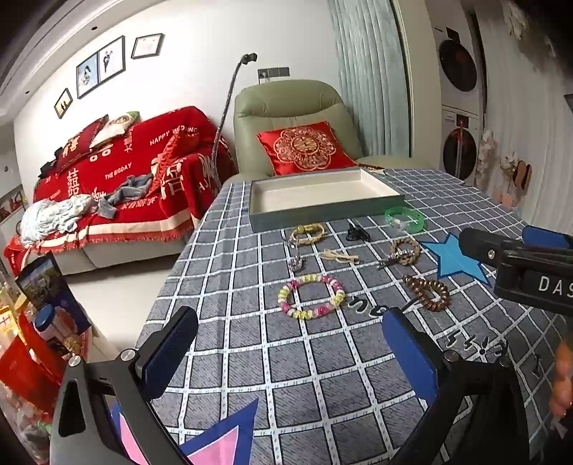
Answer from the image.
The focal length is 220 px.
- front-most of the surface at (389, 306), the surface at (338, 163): The surface at (389, 306)
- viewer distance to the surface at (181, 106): 142.3 cm
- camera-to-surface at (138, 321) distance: 90.3 cm
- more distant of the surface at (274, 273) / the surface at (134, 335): The surface at (134, 335)
